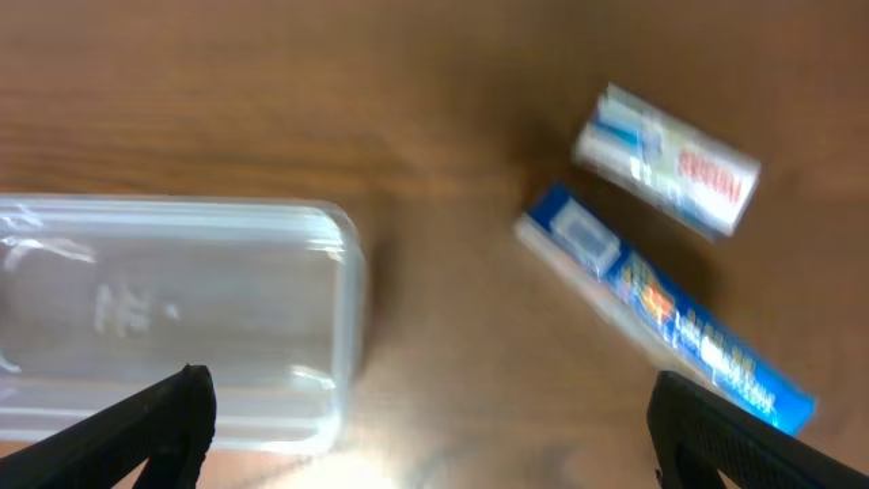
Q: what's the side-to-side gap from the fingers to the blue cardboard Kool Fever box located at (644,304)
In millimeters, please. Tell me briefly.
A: Something like 108 mm right.
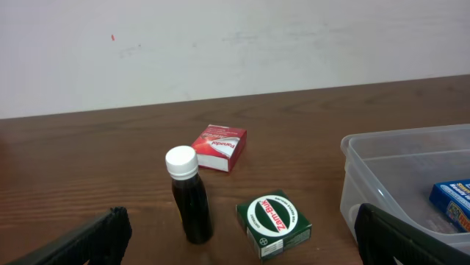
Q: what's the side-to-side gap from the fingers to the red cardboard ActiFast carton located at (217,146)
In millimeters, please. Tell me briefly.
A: Something like 30 mm left.
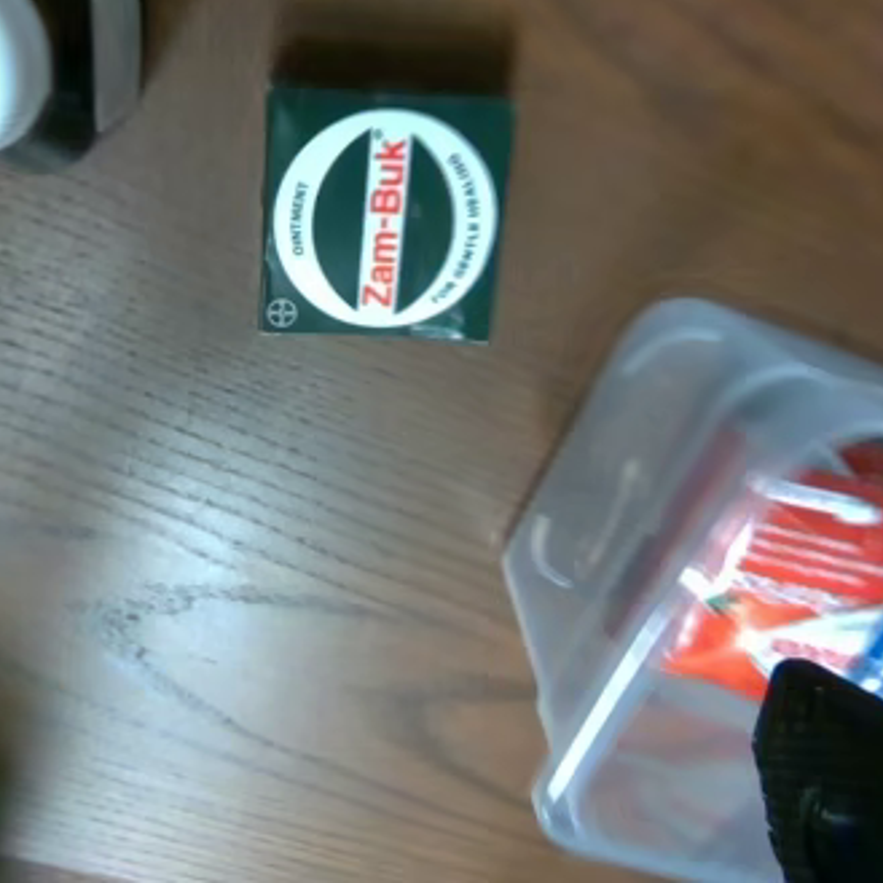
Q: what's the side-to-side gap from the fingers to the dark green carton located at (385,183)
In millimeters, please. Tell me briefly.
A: Something like 15 mm right.
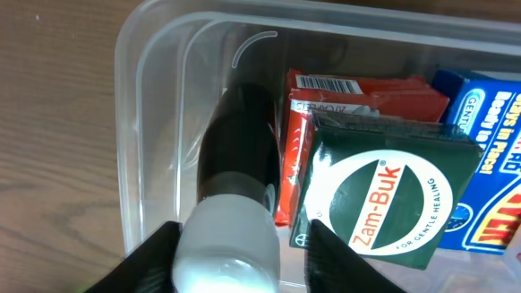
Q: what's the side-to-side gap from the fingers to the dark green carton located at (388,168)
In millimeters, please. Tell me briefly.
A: Something like 57 mm right.
